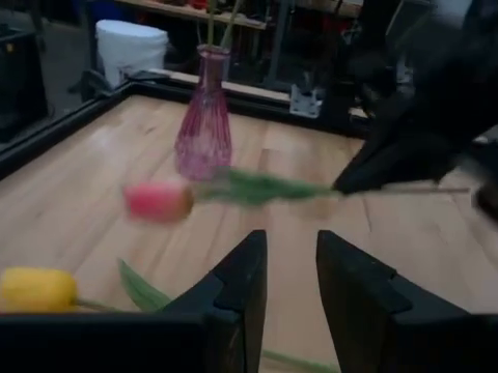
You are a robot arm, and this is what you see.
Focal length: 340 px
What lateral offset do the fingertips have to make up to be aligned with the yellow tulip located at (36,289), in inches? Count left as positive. 6.1
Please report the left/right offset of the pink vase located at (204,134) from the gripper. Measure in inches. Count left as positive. 3.1
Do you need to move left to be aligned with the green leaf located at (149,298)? Yes
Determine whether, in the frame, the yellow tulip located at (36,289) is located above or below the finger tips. Below
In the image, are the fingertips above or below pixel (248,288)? Above
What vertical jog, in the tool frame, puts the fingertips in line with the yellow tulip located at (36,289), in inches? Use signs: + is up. -3.0
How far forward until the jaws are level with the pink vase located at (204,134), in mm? 282
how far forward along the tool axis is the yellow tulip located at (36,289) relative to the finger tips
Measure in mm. 80
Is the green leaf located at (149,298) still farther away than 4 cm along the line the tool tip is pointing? Yes
